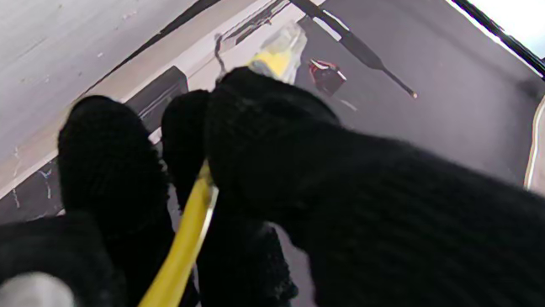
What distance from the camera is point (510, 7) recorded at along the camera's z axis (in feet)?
4.98

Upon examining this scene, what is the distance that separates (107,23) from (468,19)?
81.8 cm

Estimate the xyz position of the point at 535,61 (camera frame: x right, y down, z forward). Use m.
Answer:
(0.507, -0.181, 1.015)

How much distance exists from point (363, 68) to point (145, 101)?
1.249ft

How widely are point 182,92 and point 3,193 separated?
249mm

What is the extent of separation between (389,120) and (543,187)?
12.01 inches

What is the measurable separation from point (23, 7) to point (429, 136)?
64.9 cm

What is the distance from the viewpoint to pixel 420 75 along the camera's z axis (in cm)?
83.2

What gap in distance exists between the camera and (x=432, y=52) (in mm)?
885

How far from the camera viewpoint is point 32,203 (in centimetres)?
42.5

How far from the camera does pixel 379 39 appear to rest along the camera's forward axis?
82.7 centimetres

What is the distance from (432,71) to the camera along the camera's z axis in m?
0.86

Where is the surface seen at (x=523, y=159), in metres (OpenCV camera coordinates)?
(0.410, 0.010, 0.859)

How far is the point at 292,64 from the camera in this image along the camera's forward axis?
2.275 ft

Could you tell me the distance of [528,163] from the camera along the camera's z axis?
2.824 ft

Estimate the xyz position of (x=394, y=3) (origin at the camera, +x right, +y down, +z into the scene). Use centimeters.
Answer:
(21.6, -27.6, 90.1)

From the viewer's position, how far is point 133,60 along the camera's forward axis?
1.765ft

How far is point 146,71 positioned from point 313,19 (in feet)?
1.08
